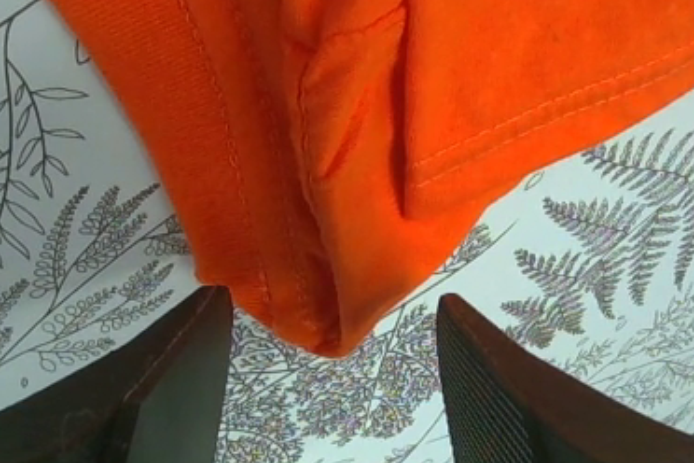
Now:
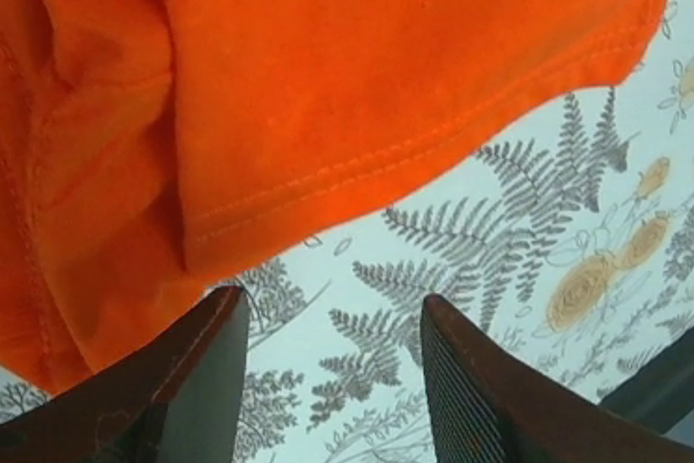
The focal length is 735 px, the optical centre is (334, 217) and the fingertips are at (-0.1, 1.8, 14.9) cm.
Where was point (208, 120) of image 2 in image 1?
[435, 57]
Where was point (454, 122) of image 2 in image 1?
[689, 45]
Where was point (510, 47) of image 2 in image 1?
out of view
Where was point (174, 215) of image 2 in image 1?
[397, 160]
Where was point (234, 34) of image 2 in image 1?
out of view
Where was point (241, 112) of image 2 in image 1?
[467, 46]
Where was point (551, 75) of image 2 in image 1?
out of view
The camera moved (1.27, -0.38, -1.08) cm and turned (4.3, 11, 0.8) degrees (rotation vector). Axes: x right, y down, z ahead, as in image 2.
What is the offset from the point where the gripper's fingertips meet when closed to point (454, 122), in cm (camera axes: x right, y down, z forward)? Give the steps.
Match in image 1: (689, 45)
Lens distortion: small
With the camera's turn undone = (689, 45) rotated by (-4.3, -11, -0.8) degrees = (522, 108)
Disparity in x = 522 − 454 = 68 px
Pixels from centre = 522 − 334 = 188 px
Depth = (focal length × move right − pixels from centre × move ahead) / disparity = (735 × 1.27 − 188 × (-1.08)) / 68 = (933.45 − (-203.04)) / 68 = 1136.49 / 68 = 16.7 cm
Right of the camera = (x − centre x) × depth / focal length = (454 − 334) × 16.7 / 735 = 2.7 cm
Down from the camera = (y − centre y) × depth / focal length = (122 − 217) × 16.7 / 735 = -2.2 cm
Offset = (right, down, depth) − fingertips = (2.7, -2.2, 16.7) − (-0.1, 1.8, 14.9) = (2.8, -4.0, 1.8) cm
Between the fingers? no
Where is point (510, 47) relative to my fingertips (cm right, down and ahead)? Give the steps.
Match in image 1: out of view, so can't triangulate
Depth ≈ 17.3 cm
Right of the camera = (x − centre x) × depth / focal length = (510 − 334) × 17.3 / 735 = 4.1 cm
Down from the camera = (y − centre y) × depth / focal length = (47 − 217) × 17.3 / 735 = -4.0 cm
Offset = (right, down, depth) − fingertips = (4.1, -4.0, 17.3) − (-0.1, 1.8, 14.9) = (4.2, -5.8, 2.4) cm
Between the fingers? no
